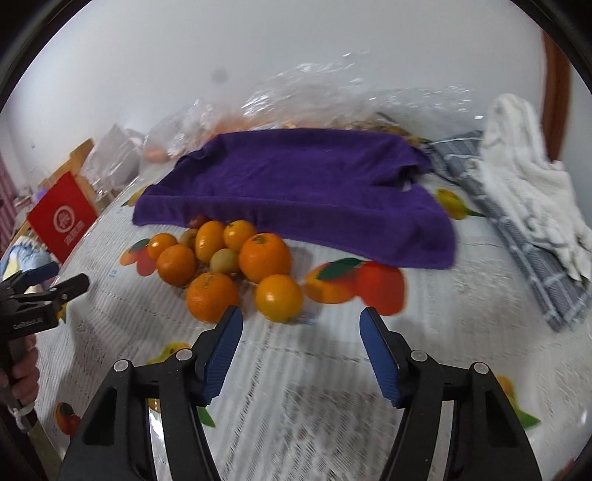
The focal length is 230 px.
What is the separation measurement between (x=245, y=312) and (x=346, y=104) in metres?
0.35

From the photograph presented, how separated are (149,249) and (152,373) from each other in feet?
0.60

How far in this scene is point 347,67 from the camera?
0.937ft

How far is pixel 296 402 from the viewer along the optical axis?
0.400 ft

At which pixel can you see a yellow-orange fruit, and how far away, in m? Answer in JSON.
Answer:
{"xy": [278, 297], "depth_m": 0.150}

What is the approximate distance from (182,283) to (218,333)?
127 millimetres

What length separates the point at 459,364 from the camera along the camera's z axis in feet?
0.39

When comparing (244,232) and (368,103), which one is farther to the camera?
(368,103)

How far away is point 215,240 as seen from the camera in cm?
19.6

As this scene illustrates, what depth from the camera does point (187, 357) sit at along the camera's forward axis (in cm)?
7.0

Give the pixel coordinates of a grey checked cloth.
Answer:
(518, 237)

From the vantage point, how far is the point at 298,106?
0.36m

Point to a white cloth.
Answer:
(525, 178)

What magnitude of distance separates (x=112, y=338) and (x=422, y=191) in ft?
1.11

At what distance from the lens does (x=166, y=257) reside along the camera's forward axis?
0.18 metres

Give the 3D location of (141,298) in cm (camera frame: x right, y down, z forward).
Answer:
(-16.1, 4.7, 18.8)

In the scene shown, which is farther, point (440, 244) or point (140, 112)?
point (140, 112)

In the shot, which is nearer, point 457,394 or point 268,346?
point 457,394

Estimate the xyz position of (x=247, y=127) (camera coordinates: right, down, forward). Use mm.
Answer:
(-99, -234, 375)

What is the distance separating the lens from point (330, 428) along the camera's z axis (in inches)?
4.23
